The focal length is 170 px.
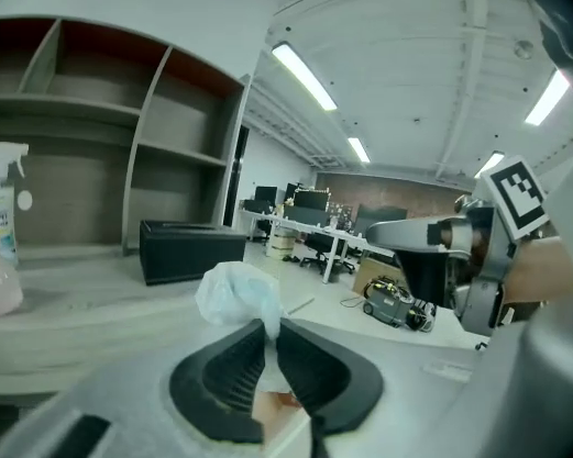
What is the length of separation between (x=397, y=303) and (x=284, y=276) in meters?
1.423

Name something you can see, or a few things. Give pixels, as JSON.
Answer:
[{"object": "crumpled white tissue", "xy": [235, 292]}]

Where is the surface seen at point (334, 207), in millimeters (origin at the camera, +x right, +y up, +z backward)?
(727, 332, -2482)

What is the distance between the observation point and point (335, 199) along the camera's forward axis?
514.8cm

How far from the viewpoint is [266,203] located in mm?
3046

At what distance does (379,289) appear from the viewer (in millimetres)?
1583

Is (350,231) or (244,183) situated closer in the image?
(350,231)

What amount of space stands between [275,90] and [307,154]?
236.0 centimetres

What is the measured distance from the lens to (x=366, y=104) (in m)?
2.274

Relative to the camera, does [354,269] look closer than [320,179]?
Yes

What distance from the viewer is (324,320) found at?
4.665 feet

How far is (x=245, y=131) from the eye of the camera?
3.356 m

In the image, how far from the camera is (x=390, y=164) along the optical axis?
4.247 m

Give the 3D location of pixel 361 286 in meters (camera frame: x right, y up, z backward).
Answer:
(1.024, -0.755, -2.107)

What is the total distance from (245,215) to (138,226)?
10.830ft

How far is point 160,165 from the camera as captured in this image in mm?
394

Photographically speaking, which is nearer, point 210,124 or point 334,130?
point 210,124

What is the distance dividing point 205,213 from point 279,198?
407.9 cm
